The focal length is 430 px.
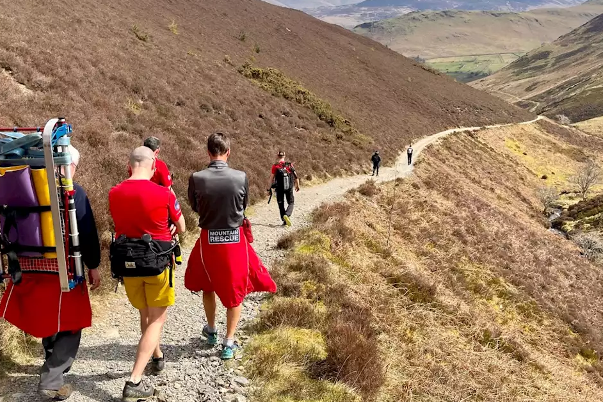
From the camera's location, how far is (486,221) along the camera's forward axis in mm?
21168

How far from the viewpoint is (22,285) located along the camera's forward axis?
14.1 feet

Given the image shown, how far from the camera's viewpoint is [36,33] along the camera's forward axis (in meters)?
18.3

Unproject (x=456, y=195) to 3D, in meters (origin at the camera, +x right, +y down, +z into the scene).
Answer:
(8.78, -0.34, 24.63)

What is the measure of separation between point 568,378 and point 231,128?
54.5 feet

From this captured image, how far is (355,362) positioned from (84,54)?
19.5 metres

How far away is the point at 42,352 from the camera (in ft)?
17.1

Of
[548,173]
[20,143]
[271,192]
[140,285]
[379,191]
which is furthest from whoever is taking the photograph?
[548,173]

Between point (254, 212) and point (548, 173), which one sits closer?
point (254, 212)

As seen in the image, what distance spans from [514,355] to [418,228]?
6.32 meters

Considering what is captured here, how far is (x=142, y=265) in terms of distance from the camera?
432cm

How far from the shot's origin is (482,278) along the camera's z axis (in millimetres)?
14456

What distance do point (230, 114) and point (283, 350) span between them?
19060 mm

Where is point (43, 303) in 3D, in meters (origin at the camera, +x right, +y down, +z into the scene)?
(-2.62, 1.03, 4.32)

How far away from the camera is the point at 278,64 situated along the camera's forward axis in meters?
41.7

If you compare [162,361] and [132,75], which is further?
[132,75]

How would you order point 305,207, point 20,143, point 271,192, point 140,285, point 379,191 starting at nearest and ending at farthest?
point 20,143 < point 140,285 < point 271,192 < point 305,207 < point 379,191

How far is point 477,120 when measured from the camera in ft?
207

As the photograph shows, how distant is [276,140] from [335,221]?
1145 centimetres

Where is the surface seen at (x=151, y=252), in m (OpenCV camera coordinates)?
(-1.52, 0.52, 4.33)

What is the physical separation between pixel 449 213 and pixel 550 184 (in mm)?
42310

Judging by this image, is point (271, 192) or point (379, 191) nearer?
point (271, 192)

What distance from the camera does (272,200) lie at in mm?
15718
